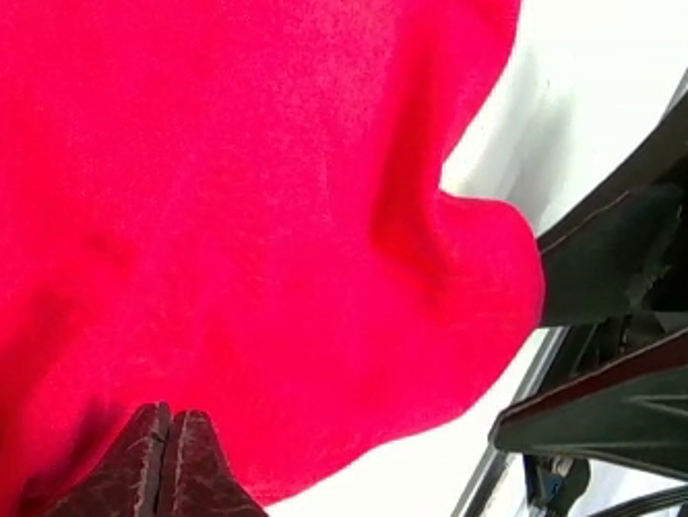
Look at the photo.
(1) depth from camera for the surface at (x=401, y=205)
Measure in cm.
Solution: 21.5 centimeters
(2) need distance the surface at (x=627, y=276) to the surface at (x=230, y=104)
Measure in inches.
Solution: 6.3 inches
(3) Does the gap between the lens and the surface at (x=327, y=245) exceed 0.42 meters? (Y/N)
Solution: N
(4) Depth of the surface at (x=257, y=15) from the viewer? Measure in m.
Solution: 0.164 meters
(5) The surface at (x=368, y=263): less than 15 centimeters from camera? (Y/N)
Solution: N
